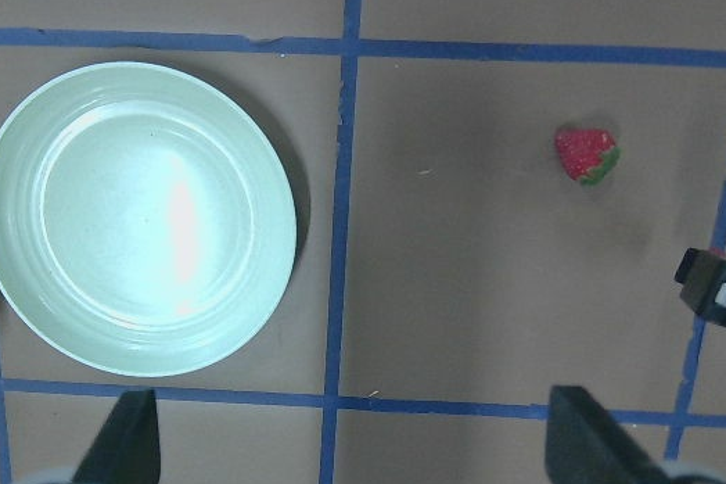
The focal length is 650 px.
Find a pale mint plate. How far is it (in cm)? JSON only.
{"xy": [137, 226], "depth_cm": 41.4}
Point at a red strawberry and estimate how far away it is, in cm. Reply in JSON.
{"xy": [588, 150], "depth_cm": 36.9}
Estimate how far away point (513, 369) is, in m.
0.436
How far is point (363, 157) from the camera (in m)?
0.402
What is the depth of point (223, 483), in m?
0.472
